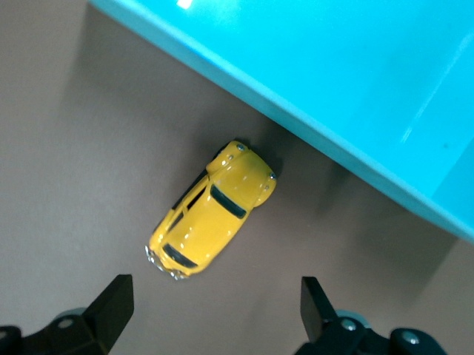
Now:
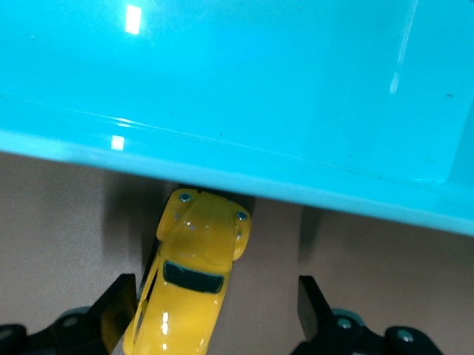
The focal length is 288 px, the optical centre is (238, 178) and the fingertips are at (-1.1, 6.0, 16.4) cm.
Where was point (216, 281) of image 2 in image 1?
[241, 212]
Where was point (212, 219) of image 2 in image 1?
[253, 168]
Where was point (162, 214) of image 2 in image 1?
[218, 154]
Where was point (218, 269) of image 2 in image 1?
[244, 204]
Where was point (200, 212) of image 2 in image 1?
[247, 161]
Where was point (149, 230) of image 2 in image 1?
[199, 163]
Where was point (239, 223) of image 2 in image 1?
[269, 179]
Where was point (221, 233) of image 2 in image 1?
[256, 180]
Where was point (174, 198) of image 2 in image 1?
[232, 145]
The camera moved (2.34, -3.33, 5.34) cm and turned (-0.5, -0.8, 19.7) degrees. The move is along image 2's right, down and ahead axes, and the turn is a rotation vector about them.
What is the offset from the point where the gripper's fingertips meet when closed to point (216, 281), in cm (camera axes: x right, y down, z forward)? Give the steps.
In image 1: (241, 212)
Lens distortion: small
Without the rotation = (241, 212) rotated by (0.5, 0.8, -19.7) degrees = (256, 206)
Disparity in y = 206 - 281 = -75 px
Pixels from centre = 206 - 178 = 28 px
Depth = (focal length * move down - pixels from centre * move ahead) / disparity = (288 * (-3.33) - 28 * 5.34) / (-75) = (-959.04 - 149.52) / (-75) = -1108.56 / (-75) = 14.8 cm
Right of the camera = (x - centre x) * depth / focal length = (216 - 238) * 14.8 / 288 = -1.1 cm
Down from the camera = (y - centre y) * depth / focal length = (281 - 178) * 14.8 / 288 = 5.3 cm
From the fingertips = (right, down, depth) - fingertips = (-1.1, 5.3, 14.8) - (-1.1, 6.0, 16.4) = (0.0, -0.7, -1.6) cm
Is that point where the fingertips would close? yes
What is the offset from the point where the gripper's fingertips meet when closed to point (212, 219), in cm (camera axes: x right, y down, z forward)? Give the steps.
In image 1: (253, 168)
Lens distortion: small
Without the rotation = (253, 168) rotated by (0.5, 0.8, -19.7) degrees = (252, 160)
Disparity in y = 160 - 219 = -59 px
Pixels from centre = 160 - 178 = -18 px
Depth = (focal length * move down - pixels from centre * move ahead) / disparity = (288 * (-3.33) - (-18) * 5.34) / (-59) = (-959.04 - (-96.12)) / (-59) = -862.92 / (-59) = 14.6 cm
Right of the camera = (x - centre x) * depth / focal length = (212 - 238) * 14.6 / 288 = -1.3 cm
Down from the camera = (y - centre y) * depth / focal length = (219 - 178) * 14.6 / 288 = 2.1 cm
From the fingertips = (right, down, depth) - fingertips = (-1.3, 2.1, 14.6) - (-1.1, 6.0, 16.4) = (-0.2, -3.9, -1.8) cm
Is that point where the fingertips would close? no
